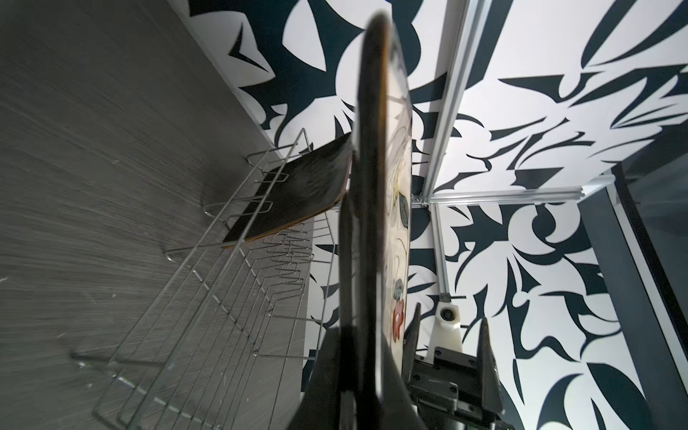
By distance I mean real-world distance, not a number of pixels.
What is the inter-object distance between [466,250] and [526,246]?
0.191 metres

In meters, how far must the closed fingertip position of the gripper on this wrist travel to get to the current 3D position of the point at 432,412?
0.255

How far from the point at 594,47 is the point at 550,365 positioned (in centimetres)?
74.6

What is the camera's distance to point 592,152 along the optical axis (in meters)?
0.640

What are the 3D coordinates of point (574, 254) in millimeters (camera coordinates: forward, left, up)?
(775, -716, -146)

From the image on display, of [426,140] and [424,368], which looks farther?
[426,140]

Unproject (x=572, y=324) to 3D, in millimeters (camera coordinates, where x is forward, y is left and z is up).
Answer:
(709, -647, -327)

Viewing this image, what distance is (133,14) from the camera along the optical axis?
0.264 m

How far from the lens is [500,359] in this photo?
703mm

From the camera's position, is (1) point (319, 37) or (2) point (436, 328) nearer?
(2) point (436, 328)

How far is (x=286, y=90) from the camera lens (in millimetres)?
486

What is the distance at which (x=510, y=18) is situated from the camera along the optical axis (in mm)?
362

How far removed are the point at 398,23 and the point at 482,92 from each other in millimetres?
225

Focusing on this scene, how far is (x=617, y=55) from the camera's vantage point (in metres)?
0.404

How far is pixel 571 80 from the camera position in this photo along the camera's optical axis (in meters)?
0.451

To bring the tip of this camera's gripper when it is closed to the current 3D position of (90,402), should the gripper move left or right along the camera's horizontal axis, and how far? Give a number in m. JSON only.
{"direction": "left", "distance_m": 0.235}

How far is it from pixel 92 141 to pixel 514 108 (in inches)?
26.44

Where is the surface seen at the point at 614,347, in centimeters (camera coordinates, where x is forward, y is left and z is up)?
(67.6, -73.5, -37.3)

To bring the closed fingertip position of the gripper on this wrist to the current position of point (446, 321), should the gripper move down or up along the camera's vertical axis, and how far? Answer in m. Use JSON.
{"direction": "down", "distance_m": 0.109}

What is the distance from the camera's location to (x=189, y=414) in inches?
12.32

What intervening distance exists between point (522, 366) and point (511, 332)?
8.4cm

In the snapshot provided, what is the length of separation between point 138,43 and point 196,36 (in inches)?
5.42

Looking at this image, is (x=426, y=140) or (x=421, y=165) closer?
(x=426, y=140)

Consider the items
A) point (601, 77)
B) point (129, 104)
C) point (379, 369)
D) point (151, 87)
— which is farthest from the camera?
point (601, 77)

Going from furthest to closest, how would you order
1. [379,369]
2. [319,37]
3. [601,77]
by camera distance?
[601,77] → [319,37] → [379,369]

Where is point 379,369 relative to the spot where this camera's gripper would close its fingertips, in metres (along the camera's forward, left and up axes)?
(-0.027, -0.008, 0.008)

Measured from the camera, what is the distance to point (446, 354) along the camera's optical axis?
308 millimetres
